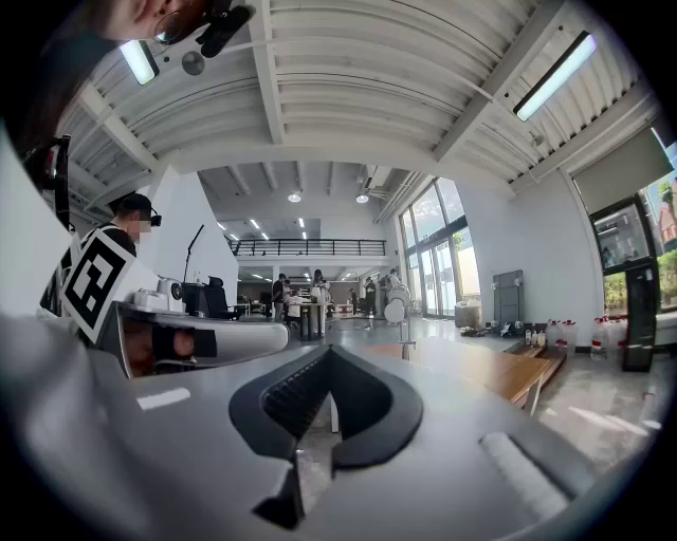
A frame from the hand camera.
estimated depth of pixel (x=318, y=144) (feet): 4.6
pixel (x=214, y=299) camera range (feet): 6.6
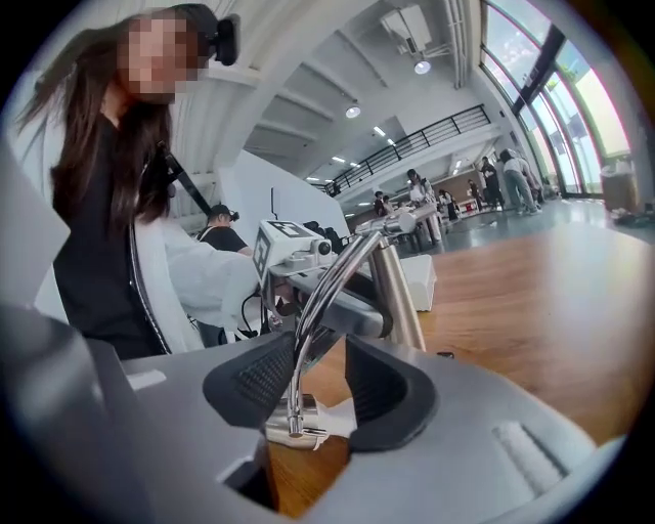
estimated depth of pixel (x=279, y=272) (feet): 0.5
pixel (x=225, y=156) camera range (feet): 5.7
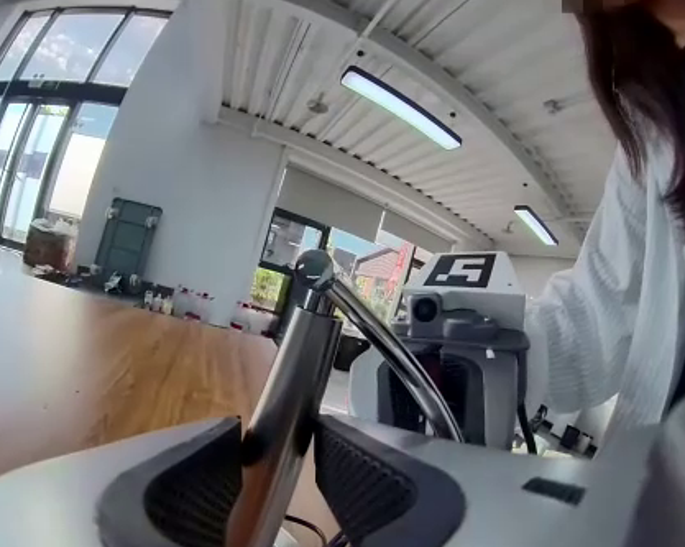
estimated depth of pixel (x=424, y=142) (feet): 9.3
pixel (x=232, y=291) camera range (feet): 9.6
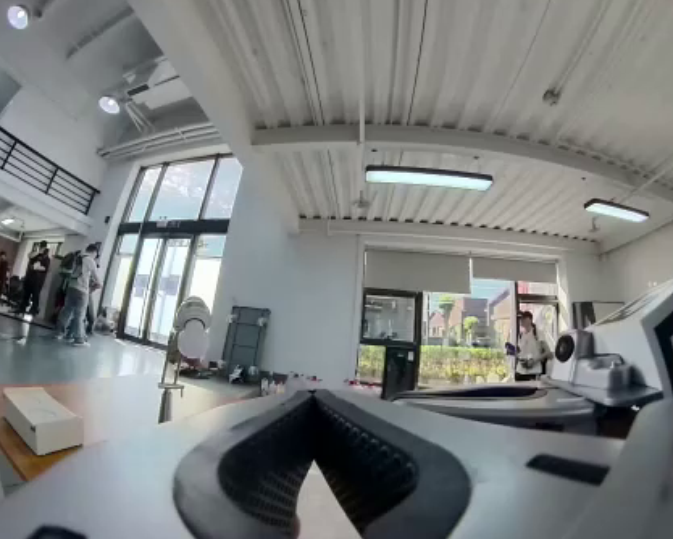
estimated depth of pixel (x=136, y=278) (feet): 14.0
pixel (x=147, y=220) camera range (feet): 15.1
